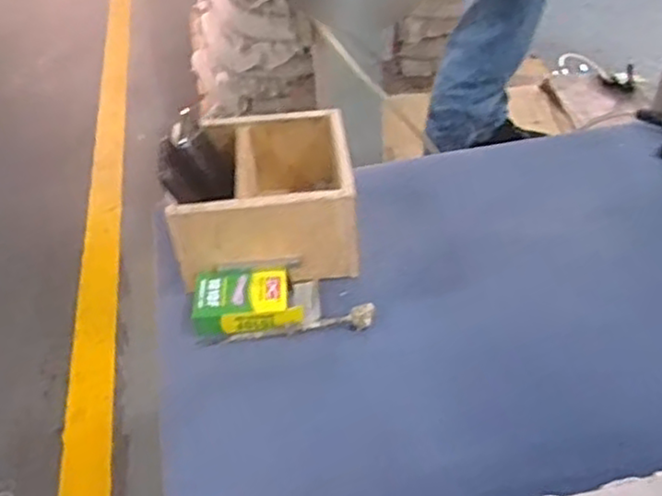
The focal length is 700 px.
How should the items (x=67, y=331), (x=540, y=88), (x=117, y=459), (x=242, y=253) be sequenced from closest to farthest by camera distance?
(x=242, y=253) → (x=117, y=459) → (x=67, y=331) → (x=540, y=88)

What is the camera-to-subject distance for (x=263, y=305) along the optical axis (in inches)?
32.19

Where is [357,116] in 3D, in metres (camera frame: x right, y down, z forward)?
(0.061, -0.303, 1.612)

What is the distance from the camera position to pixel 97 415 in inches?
66.01

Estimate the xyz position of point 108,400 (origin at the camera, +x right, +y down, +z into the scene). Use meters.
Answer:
(-0.542, 0.372, 1.705)

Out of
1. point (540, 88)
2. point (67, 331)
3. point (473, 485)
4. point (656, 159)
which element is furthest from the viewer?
point (540, 88)

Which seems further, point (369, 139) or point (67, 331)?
point (67, 331)

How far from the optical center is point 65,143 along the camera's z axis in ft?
8.213

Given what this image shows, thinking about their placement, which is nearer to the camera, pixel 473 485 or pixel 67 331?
pixel 473 485

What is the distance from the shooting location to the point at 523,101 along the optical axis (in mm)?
2013

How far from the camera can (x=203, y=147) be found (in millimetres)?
913

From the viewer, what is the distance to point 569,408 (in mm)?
830

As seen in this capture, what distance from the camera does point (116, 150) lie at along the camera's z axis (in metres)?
2.427

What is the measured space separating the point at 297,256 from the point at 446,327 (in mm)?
201

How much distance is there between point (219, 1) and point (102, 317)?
3.605 ft

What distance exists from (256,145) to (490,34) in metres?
0.660

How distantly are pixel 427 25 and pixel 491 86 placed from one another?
0.794 m

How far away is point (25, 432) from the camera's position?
165.1 cm

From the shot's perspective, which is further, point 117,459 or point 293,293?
point 117,459

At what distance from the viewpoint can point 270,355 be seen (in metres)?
0.813

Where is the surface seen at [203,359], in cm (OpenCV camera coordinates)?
(-14.8, 12.9, 81.3)

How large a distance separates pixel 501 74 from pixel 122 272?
118.4 cm

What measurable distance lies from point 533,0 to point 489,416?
874 mm
